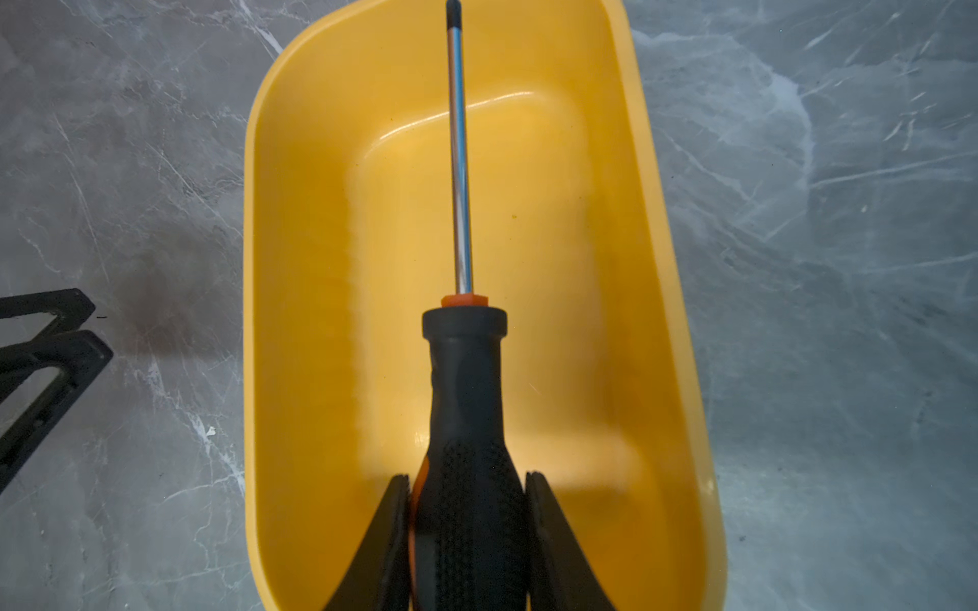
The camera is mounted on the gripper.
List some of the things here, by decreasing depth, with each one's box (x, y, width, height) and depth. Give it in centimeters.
- yellow plastic bin: [244, 0, 482, 611]; 20.2 cm
- black plastic part: [415, 307, 114, 304]; 7.6 cm

